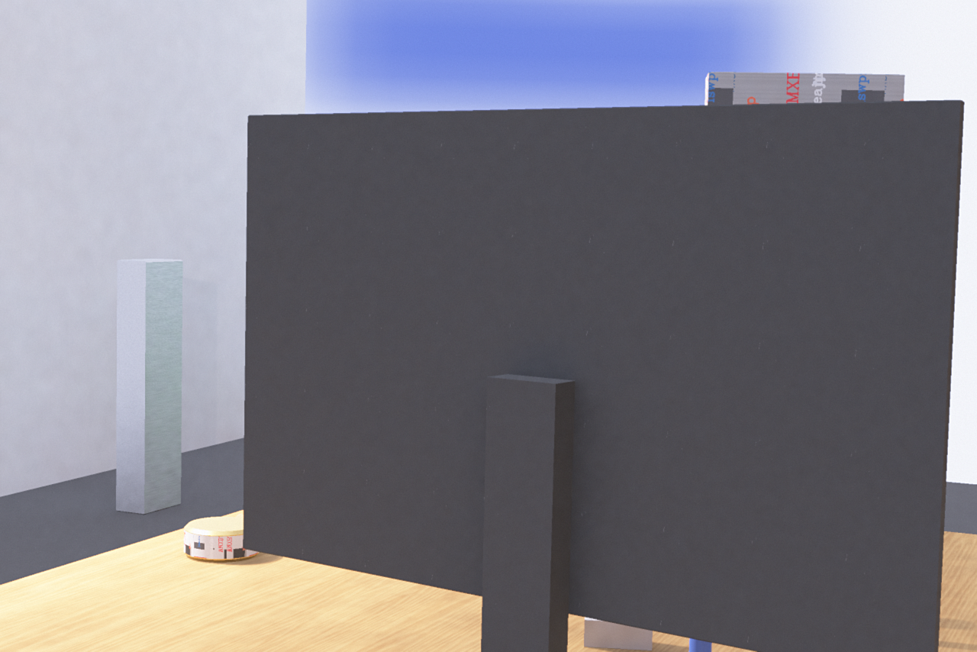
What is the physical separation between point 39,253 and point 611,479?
4.424 m

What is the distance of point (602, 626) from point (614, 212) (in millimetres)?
503

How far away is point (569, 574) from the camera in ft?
3.343

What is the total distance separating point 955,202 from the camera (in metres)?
0.861

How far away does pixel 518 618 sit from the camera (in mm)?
1015

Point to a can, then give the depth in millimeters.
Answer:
[216,540], 1635 millimeters

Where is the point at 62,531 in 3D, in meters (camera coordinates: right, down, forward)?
(-1.279, 0.618, 4.482)

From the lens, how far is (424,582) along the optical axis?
109.3cm

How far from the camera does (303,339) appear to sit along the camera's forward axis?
1147 millimetres

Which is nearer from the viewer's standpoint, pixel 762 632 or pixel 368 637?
pixel 762 632

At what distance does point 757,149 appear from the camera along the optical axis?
928 millimetres

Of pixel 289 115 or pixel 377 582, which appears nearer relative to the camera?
pixel 289 115

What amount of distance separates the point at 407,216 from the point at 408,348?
9.6 cm

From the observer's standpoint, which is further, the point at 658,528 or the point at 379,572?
the point at 379,572

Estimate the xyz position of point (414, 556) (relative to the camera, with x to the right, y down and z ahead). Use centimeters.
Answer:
(-5.4, 16.9, 109.7)

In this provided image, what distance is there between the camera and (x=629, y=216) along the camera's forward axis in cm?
98.1

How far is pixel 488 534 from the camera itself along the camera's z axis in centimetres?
102.6

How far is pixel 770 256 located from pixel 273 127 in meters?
0.424
